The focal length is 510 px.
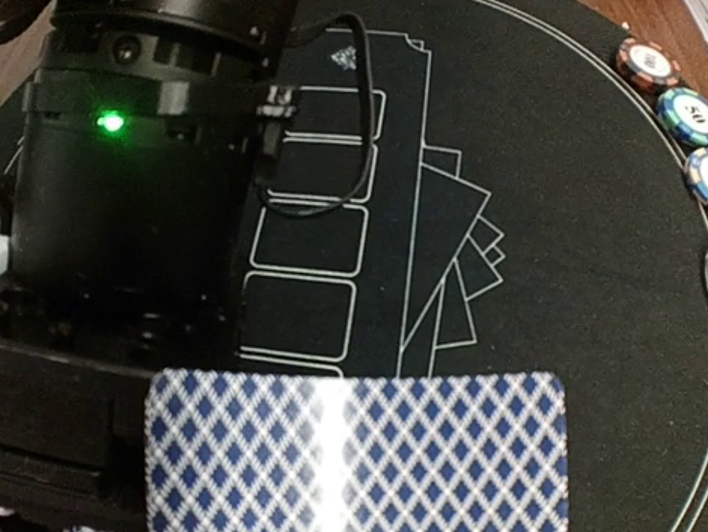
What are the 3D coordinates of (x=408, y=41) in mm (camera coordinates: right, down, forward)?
(30, -126, 266)

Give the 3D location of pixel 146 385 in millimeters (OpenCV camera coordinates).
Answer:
(-33, 18, 74)

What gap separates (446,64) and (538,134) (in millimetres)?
64

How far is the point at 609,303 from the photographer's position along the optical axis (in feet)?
0.630

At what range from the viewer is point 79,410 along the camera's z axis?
7.3 cm

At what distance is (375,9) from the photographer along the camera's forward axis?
0.281 metres

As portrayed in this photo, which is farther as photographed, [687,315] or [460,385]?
[687,315]

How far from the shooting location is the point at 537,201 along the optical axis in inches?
8.47

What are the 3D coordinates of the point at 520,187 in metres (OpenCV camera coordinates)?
(0.074, -0.036, 0.218)

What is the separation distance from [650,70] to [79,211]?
28.6cm

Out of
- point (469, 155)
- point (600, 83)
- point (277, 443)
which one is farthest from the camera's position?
point (600, 83)

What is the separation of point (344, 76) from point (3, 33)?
20.0cm

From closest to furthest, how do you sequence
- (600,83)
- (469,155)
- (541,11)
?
(469,155)
(600,83)
(541,11)

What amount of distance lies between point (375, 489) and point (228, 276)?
6.7 centimetres

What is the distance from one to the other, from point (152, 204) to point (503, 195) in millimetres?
165

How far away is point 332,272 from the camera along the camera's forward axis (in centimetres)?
20.5

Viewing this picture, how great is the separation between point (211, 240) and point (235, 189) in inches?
0.48

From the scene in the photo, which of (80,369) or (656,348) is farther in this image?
(656,348)

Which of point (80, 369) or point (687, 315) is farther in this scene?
point (687, 315)

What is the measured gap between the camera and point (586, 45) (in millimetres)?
262

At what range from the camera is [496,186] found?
0.720ft

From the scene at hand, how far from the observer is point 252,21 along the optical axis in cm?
9.2

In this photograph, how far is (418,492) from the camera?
0.063 metres
